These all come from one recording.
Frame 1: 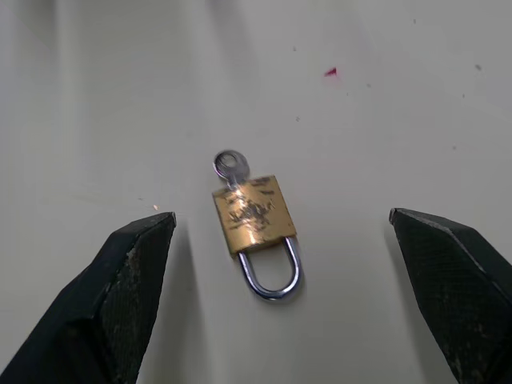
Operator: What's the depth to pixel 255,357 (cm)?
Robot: 9.7
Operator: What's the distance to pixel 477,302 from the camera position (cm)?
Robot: 6.3
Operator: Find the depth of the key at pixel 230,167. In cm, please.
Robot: 12.2
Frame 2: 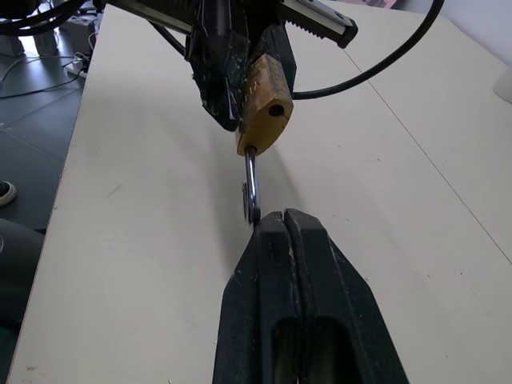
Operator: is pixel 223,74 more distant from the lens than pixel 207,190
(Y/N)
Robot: N
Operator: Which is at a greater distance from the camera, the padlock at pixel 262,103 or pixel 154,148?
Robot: pixel 154,148
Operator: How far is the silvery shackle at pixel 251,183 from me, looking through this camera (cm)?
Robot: 10.7
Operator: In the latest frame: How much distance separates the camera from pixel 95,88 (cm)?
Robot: 34.0
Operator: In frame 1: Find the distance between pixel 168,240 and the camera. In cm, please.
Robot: 9.3
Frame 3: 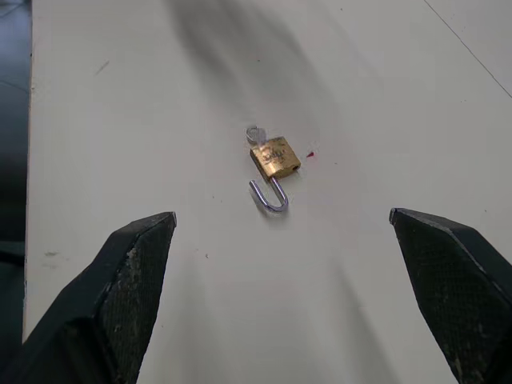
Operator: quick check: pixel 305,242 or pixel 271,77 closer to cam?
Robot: pixel 305,242
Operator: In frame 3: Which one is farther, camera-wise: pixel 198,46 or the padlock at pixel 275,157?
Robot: pixel 198,46
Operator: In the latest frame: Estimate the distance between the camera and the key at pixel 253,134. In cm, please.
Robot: 21.4
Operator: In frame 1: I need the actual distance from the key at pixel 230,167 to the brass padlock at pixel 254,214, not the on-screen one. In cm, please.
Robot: 2.5
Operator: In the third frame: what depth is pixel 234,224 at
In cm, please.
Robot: 18.3
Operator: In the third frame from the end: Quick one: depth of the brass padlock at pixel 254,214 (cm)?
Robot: 10.5
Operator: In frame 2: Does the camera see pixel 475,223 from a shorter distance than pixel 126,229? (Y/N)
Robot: N
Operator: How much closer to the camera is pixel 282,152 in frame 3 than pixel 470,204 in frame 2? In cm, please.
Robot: 12.9
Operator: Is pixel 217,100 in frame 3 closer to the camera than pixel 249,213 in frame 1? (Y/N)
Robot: N
